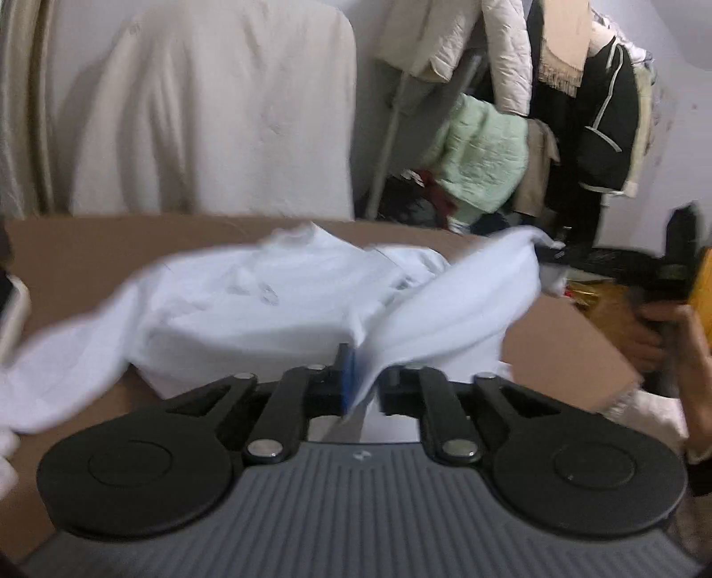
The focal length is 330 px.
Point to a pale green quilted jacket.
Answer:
(481, 156)

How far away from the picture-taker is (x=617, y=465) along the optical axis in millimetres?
47

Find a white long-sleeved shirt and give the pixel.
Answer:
(276,303)

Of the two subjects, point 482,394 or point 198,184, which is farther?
point 198,184

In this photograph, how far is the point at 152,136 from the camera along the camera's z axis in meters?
0.576

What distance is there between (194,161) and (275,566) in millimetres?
716

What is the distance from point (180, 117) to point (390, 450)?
743mm

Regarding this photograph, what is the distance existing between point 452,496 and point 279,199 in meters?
0.727

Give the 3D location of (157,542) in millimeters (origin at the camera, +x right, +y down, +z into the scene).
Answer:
(-33, 41, 35)

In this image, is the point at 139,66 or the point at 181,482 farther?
the point at 139,66

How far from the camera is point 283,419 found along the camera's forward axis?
73 mm

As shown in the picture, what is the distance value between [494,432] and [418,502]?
0.033m

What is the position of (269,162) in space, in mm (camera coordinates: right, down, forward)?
(-198, -273, 670)

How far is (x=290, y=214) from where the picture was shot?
0.722 m

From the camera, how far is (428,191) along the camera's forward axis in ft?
3.995

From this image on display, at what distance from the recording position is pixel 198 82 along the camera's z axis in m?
0.537

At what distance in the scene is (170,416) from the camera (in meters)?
0.067

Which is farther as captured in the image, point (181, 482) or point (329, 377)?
point (329, 377)

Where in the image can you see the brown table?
(89, 249)

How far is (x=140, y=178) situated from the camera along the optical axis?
0.611 meters
